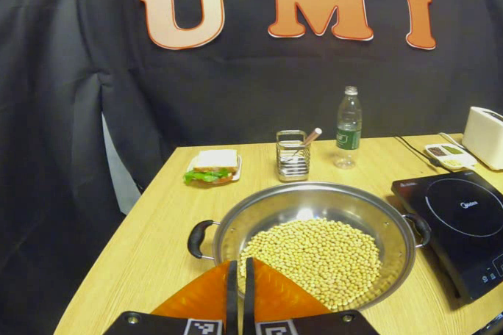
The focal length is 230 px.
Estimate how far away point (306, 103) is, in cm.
78.4
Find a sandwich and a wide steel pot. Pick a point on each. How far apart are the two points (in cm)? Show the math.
Sandwich: at (214, 167), depth ≈ 54.7 cm
Wide steel pot: at (286, 203), depth ≈ 39.4 cm
Offset across the image ≈ 15.2 cm
Depth offset = 54.7 − 39.4 = 15.3 cm
Distance = √(offset across the image² + depth offset²) = √(15.2² + 15.3²) = 21.6 cm
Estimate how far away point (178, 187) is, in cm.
55.2
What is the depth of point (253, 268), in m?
0.125
